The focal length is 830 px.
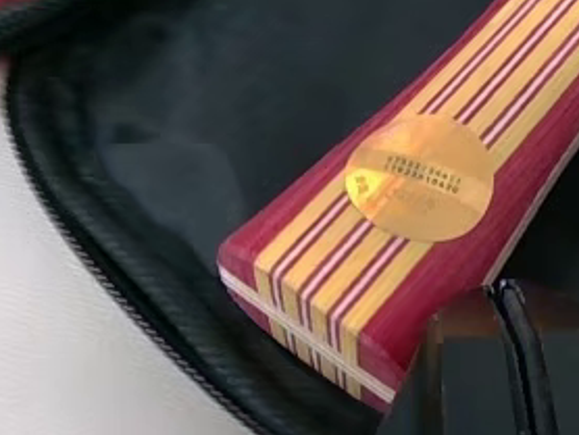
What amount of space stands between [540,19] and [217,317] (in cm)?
6.6

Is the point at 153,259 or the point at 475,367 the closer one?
the point at 475,367

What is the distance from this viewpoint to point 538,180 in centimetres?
11.1

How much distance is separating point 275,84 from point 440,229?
0.059m

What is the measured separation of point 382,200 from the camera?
0.104 metres

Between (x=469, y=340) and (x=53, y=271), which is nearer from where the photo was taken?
(x=469, y=340)

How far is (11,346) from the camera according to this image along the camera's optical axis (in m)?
0.140

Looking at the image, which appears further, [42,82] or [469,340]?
[42,82]

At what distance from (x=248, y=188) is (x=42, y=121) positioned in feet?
0.128

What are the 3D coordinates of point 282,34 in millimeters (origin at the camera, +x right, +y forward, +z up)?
(-1, 157, 34)

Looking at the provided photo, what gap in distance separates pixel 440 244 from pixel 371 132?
0.059ft

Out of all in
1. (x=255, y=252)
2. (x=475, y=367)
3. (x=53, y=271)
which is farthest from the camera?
(x=53, y=271)

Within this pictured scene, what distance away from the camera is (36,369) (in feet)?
0.450

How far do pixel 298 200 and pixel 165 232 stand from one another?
0.129 feet

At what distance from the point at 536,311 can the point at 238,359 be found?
2.17 inches

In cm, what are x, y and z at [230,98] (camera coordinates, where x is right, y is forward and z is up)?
(-1.0, 15.1, 2.1)

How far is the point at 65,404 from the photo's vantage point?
0.133 m

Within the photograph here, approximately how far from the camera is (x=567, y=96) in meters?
0.114

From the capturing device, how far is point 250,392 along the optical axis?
122 millimetres

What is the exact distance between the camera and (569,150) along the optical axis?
11.5 cm

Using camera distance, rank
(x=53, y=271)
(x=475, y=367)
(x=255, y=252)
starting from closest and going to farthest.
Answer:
(x=475, y=367)
(x=255, y=252)
(x=53, y=271)

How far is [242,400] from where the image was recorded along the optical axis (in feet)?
0.401

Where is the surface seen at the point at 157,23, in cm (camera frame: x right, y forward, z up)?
(-2.4, 16.1, 3.6)
